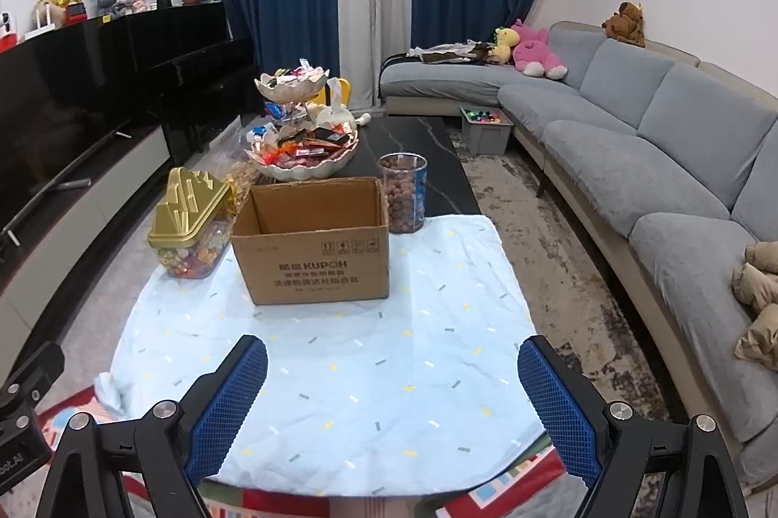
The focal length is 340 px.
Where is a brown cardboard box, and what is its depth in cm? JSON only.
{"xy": [311, 242], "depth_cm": 47.3}
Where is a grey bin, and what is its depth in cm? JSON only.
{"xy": [485, 138], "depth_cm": 187.6}
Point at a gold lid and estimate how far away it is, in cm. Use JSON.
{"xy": [197, 194], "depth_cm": 59.2}
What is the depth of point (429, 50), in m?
2.15
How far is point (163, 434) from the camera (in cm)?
6.0
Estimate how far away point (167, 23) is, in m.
1.54
